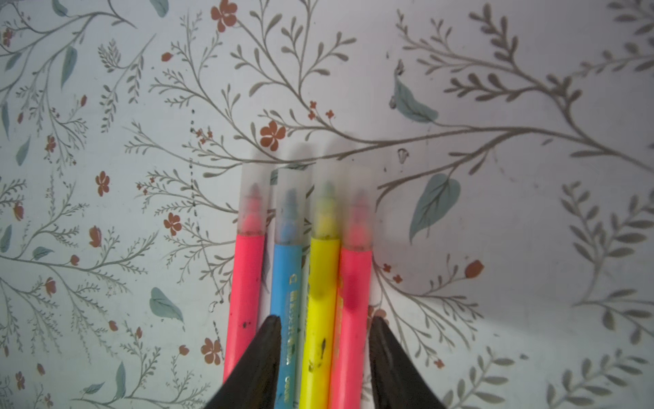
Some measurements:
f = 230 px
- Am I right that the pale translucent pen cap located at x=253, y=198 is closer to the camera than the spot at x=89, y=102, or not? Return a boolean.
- true
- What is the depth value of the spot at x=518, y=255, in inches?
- 3.8 in
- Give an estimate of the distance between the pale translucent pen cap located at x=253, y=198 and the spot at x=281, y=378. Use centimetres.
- 8.8 cm
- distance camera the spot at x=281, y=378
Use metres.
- 0.117 m
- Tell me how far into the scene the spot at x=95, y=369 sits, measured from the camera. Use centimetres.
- 18.1 cm
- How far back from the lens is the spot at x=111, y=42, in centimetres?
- 16.5 cm
